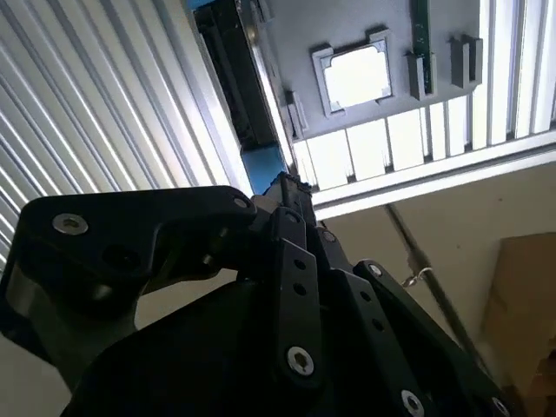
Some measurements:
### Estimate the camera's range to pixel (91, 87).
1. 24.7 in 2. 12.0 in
2.

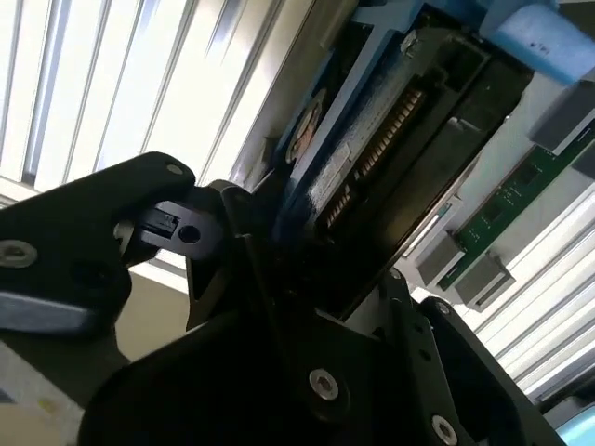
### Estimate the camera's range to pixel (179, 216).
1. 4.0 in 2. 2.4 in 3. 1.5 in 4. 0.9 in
1.

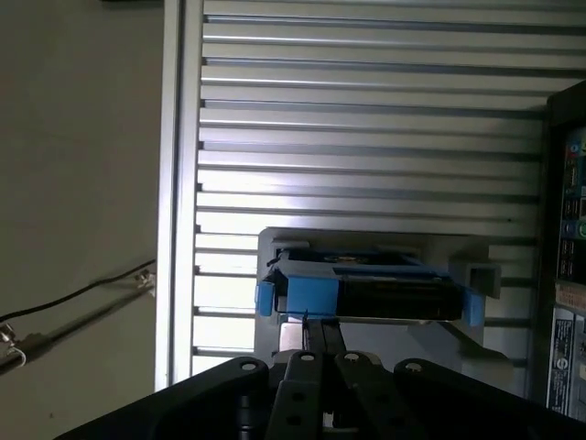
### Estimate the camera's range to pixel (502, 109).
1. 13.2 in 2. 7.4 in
1.

